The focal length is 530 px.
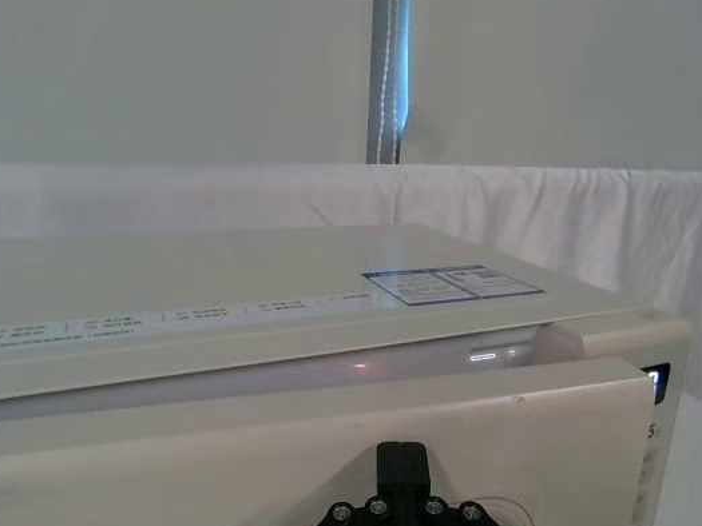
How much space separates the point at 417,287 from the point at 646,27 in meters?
0.914

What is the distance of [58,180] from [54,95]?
26.5cm

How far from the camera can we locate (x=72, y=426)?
0.164 meters

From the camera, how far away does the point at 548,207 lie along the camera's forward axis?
67.7 centimetres

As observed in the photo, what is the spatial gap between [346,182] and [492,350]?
13.80 inches

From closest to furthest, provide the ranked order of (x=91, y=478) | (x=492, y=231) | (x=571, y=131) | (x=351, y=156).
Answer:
(x=91, y=478), (x=492, y=231), (x=351, y=156), (x=571, y=131)

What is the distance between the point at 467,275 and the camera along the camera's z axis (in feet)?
1.107

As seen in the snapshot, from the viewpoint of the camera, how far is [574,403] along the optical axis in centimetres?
18.5

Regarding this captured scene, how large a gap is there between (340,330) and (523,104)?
0.800m

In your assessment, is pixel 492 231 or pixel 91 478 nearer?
pixel 91 478

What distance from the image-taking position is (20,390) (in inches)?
7.00

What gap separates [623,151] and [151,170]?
2.882ft

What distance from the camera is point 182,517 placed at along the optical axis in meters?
0.163

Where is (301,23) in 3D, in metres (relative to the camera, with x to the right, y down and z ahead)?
(-0.069, -0.336, 0.744)

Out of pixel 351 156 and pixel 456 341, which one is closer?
pixel 456 341

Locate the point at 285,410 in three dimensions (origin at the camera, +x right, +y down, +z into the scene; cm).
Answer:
(-2.1, 4.8, 17.2)

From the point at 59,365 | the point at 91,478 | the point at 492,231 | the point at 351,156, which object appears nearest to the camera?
the point at 91,478

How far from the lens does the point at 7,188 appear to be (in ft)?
1.505

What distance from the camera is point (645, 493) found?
286 millimetres

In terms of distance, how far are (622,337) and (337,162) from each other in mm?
614

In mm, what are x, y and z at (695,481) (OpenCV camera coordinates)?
(356, 226, 528)

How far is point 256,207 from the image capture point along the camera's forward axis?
53.2 centimetres

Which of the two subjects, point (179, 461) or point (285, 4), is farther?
point (285, 4)
